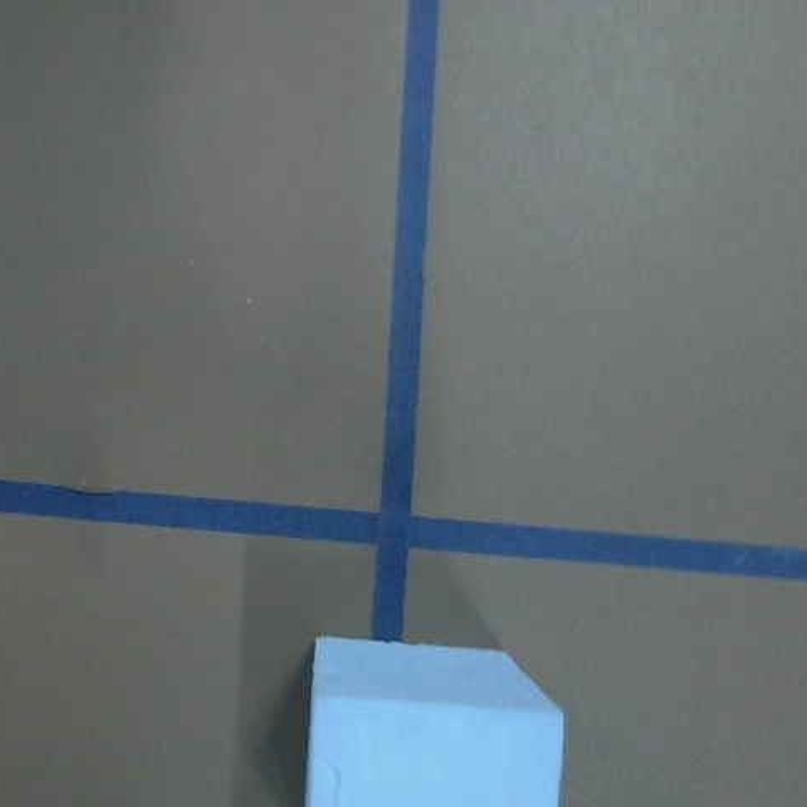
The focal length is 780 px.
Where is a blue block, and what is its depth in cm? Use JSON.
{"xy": [421, 727], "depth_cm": 18.2}
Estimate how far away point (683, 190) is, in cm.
25.1
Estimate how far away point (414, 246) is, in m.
0.249
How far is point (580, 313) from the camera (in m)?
0.248
